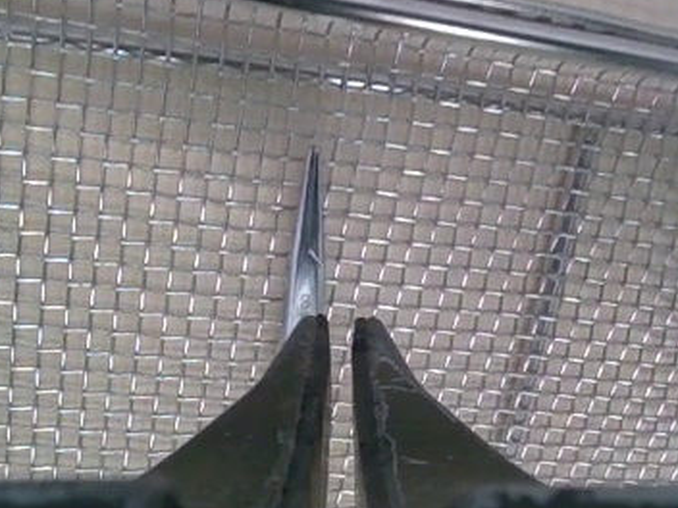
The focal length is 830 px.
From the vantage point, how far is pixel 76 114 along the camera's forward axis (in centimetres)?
16.4

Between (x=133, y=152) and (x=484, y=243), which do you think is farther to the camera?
(x=484, y=243)

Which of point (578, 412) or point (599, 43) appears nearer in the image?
point (599, 43)

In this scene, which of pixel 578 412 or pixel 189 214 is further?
pixel 578 412

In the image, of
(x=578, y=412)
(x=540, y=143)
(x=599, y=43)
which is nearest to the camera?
(x=599, y=43)

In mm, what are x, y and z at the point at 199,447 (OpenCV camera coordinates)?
(-15, 21, 89)

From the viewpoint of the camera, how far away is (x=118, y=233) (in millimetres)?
173

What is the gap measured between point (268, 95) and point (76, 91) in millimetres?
38

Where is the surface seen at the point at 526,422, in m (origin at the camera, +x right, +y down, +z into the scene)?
(0.047, 0.042, 0.209)

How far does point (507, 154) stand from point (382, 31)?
4.0 cm

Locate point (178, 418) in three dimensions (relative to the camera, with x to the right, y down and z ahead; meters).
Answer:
(-0.036, 0.037, 0.189)

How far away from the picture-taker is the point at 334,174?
0.584 ft

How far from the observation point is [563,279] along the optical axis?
197 mm

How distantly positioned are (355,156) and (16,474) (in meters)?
0.10

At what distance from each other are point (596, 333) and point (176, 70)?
11.8 centimetres

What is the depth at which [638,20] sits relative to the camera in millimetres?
179

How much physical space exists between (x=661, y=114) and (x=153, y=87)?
11.4 cm

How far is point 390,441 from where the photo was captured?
89 millimetres

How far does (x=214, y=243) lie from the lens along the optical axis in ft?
0.58

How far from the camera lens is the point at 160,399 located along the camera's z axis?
18.7cm

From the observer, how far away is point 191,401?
18.9cm

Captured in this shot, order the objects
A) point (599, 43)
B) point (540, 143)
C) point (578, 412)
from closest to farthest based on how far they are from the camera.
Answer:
1. point (599, 43)
2. point (540, 143)
3. point (578, 412)

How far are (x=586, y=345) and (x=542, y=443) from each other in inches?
1.12
